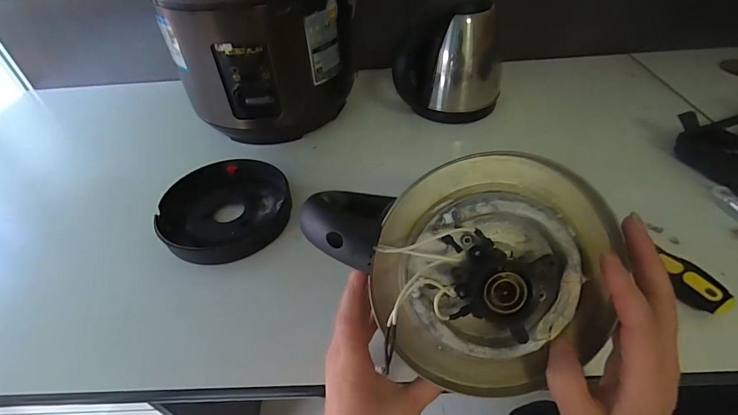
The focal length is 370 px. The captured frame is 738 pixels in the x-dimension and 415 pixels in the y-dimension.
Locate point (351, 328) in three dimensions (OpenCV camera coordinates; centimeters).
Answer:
(-1.1, 7.8, 24.0)

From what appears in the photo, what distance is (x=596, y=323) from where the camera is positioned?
0.236m

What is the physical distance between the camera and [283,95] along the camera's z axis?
555mm

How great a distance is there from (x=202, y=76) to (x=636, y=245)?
0.515 metres

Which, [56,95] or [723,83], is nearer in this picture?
[723,83]

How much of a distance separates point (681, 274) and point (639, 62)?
0.540 metres

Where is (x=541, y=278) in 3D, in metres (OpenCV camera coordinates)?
(0.111, 0.046, 0.239)

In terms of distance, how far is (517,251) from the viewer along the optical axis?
0.758ft

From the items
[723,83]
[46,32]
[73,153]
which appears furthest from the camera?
[73,153]

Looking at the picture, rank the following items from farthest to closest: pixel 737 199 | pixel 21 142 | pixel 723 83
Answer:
pixel 21 142 → pixel 723 83 → pixel 737 199

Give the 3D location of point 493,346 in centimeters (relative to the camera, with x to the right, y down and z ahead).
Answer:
(7.9, 8.8, 23.5)

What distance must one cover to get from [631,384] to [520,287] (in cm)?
7.7

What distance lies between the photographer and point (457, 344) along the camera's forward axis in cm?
23.5

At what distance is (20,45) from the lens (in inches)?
27.16

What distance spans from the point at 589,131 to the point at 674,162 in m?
0.128

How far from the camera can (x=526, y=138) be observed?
620mm

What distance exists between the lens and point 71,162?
849 mm

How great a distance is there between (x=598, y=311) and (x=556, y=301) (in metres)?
0.028

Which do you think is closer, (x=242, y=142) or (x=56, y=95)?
(x=242, y=142)

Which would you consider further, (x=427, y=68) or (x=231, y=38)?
(x=427, y=68)

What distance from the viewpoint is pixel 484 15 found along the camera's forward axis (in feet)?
1.697

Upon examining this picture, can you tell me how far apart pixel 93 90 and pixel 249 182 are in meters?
0.643

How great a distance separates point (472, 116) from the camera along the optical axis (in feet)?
1.986
